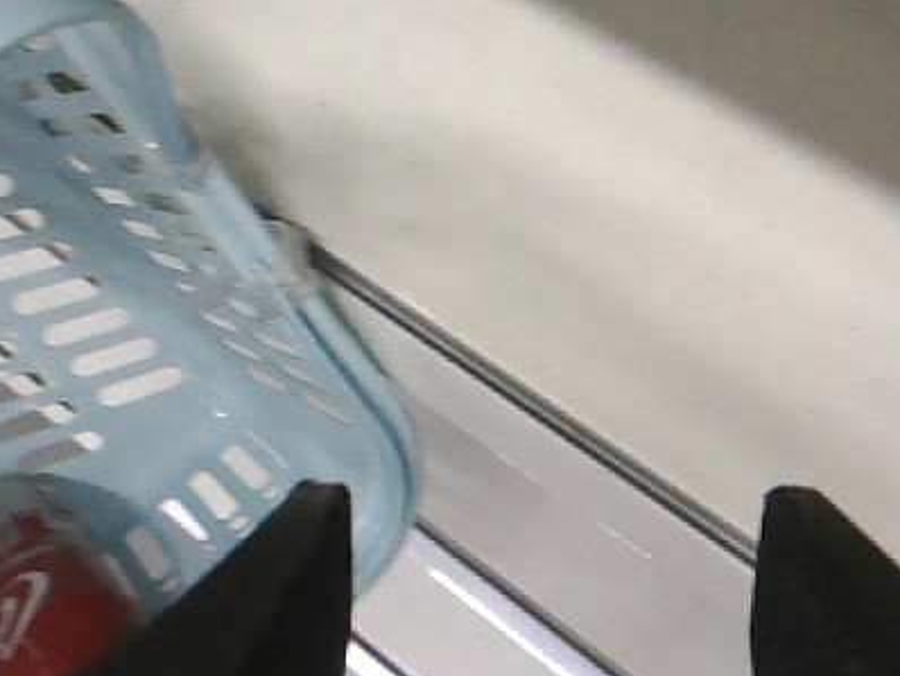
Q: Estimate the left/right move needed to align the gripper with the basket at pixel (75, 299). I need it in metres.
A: Maybe 0.174 metres left.
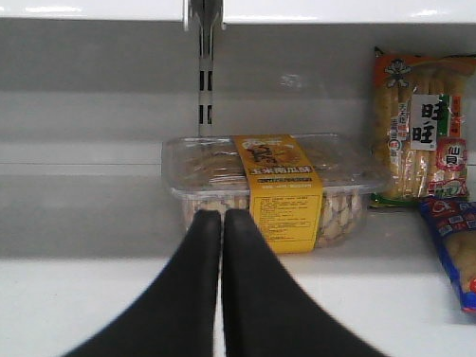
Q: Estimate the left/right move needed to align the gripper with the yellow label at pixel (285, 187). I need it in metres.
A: Maybe 0.064 metres right.
